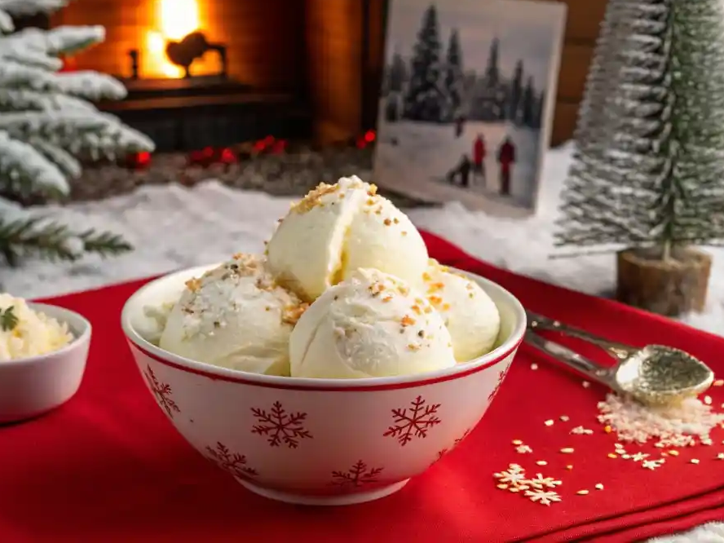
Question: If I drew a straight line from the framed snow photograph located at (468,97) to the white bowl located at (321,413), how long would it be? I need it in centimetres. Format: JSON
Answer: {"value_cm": 58.4}

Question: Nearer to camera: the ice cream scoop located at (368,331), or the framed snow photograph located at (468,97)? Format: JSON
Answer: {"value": "ice cream scoop"}

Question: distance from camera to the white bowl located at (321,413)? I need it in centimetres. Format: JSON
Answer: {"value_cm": 56.7}

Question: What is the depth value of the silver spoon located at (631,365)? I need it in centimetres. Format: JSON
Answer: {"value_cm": 70.5}

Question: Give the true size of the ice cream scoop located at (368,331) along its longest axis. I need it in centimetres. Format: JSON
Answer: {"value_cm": 5.3}

